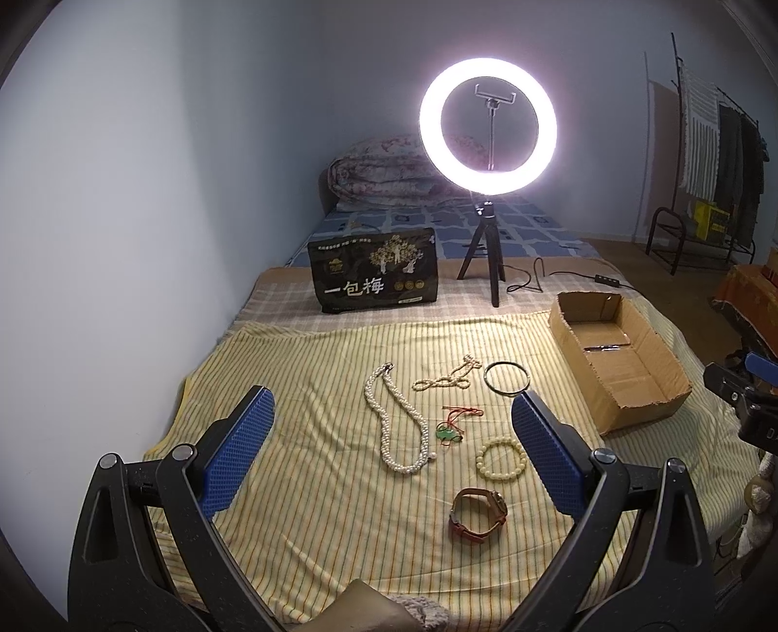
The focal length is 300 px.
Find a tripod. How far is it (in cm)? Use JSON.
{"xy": [491, 237], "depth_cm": 55.8}
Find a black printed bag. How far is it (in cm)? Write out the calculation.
Position in the image: (375, 279)
Endpoints: (311, 278), (437, 263)
Size in pixels = √((437 - 311)² + (278 - 263)²) = 127 px
True size ≈ 24.0 cm
Depth = focal length · true size / size in pixels = 300 · 24.0 / 127 = 56.7 cm
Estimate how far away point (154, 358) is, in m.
0.347
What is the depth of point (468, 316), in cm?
54.6
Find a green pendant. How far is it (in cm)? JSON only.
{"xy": [452, 428], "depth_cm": 35.0}
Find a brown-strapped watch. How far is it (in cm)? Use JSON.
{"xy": [479, 516], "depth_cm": 24.9}
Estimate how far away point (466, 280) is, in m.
0.666
